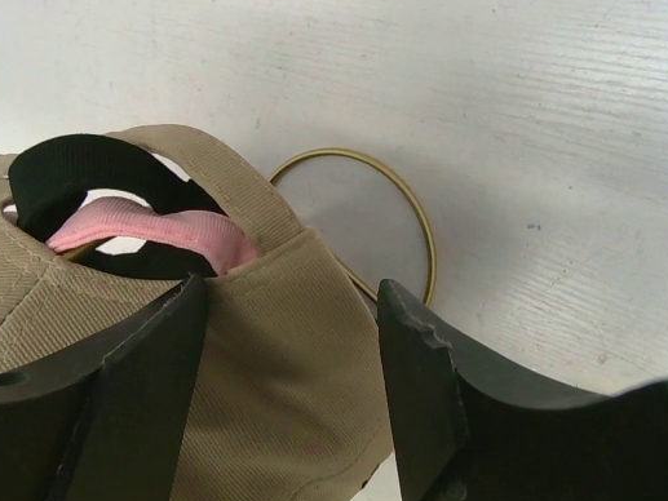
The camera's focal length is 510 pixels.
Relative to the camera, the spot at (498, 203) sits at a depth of 28.4 cm.
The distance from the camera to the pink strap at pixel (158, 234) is 13.4 cm.
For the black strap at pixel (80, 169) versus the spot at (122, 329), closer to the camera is the spot at (122, 329).
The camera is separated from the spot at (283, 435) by 15.0 cm.
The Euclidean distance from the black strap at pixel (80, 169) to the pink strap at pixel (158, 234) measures 2.6 cm.
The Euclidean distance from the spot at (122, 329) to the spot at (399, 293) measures 6.7 cm.
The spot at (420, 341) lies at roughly 9.7 cm from the camera.
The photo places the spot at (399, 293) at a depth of 13.0 cm.
